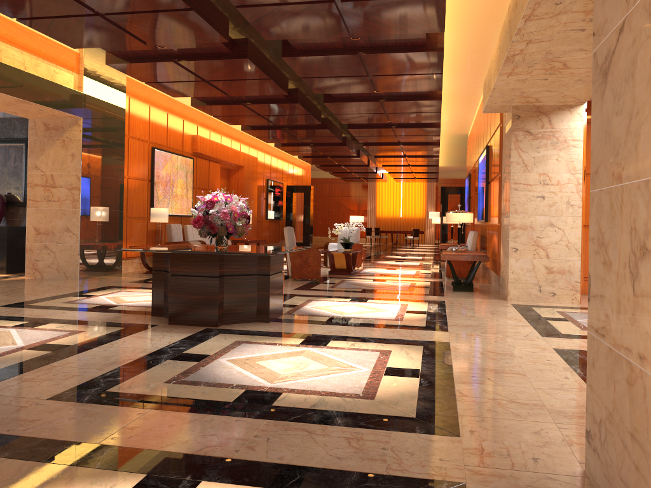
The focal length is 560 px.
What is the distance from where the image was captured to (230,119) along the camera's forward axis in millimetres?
12415

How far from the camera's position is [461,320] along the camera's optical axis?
20.3 feet

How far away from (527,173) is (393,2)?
3.39 meters

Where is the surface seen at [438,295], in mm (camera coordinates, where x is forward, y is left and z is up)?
(8409, -1694, -1100)

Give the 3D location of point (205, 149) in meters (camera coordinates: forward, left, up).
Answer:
(14.34, 3.05, 1.85)

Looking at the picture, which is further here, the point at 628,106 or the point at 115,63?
the point at 115,63

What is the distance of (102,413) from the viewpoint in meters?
2.99

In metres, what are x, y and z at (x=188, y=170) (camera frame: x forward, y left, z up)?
(13.60, 3.31, 1.23)

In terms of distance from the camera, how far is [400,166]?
71.2 ft

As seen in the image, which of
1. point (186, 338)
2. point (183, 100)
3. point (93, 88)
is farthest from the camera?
point (183, 100)

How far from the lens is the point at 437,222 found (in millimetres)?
31092

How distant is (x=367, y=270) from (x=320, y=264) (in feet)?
9.40

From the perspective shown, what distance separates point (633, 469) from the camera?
6.01 feet

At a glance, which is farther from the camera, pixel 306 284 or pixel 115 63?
pixel 306 284

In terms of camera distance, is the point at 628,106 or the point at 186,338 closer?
the point at 628,106

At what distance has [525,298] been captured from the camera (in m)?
7.82

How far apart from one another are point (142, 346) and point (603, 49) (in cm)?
389

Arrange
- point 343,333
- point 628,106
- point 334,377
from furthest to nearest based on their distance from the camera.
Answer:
point 343,333
point 334,377
point 628,106

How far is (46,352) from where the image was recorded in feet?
14.2

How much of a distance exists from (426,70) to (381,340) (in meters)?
4.62

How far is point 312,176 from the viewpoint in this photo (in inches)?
1327

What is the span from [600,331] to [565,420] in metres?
1.04

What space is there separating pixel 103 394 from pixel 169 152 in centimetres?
987
